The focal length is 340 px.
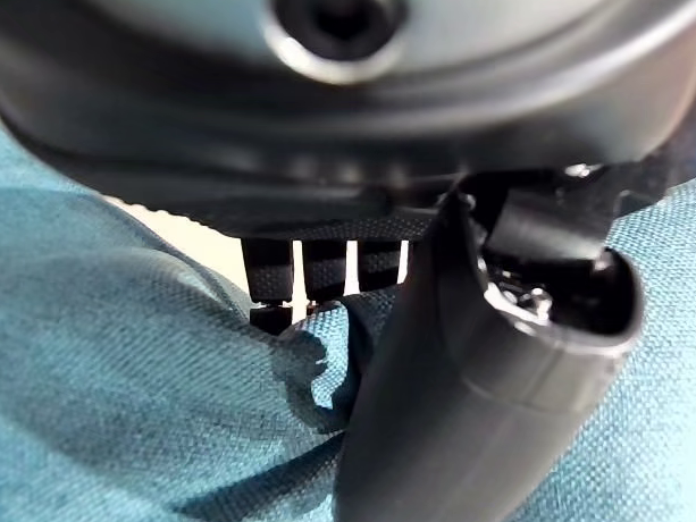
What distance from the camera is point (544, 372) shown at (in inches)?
2.42

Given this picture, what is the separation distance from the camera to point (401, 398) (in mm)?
81

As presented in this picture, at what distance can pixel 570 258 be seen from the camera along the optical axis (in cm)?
7.0

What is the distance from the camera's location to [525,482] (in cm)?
7.6

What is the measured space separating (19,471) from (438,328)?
115 mm

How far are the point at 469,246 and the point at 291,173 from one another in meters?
0.04

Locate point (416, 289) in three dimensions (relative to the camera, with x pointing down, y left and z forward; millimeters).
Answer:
(7, -16, 80)

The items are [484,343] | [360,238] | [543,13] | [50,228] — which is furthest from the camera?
[50,228]

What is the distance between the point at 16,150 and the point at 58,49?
0.581 ft

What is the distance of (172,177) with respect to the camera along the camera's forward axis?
63 mm

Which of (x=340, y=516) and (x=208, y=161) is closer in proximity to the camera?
(x=208, y=161)

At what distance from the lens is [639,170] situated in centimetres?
6.7

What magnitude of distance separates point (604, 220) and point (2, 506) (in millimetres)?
153

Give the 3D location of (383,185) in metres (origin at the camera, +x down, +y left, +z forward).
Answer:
(-0.014, -0.007, 0.066)

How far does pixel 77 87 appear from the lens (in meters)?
0.05

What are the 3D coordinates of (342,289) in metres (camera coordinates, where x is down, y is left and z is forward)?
(0.012, 0.002, 0.146)

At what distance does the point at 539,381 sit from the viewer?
0.06 meters

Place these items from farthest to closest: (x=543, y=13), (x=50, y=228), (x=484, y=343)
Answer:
(x=50, y=228) → (x=484, y=343) → (x=543, y=13)

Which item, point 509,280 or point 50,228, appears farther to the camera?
point 50,228

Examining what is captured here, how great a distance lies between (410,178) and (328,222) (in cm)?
3.0

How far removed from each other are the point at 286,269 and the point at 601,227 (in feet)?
0.32

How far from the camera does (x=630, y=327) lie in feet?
0.20
